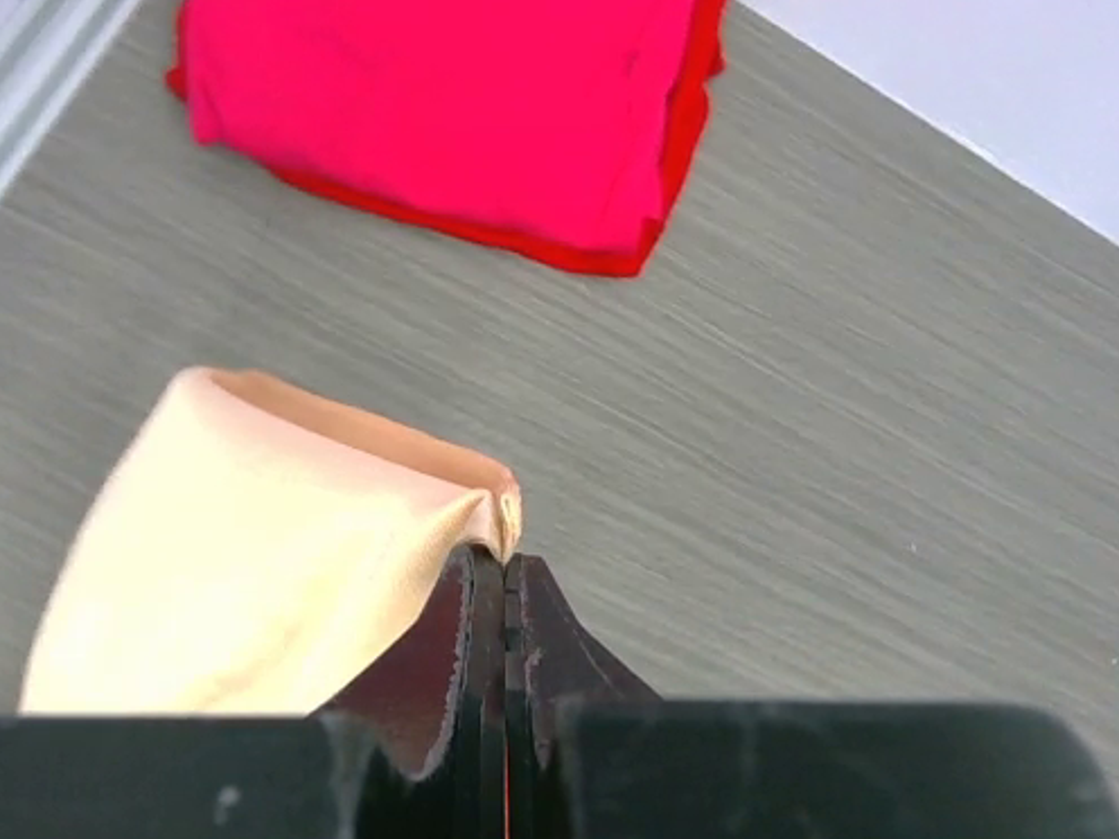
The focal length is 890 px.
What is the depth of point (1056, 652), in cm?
52.9
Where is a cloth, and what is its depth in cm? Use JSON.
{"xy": [441, 80], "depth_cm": 45.6}
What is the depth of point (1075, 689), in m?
0.53
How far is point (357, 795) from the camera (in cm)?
3.5
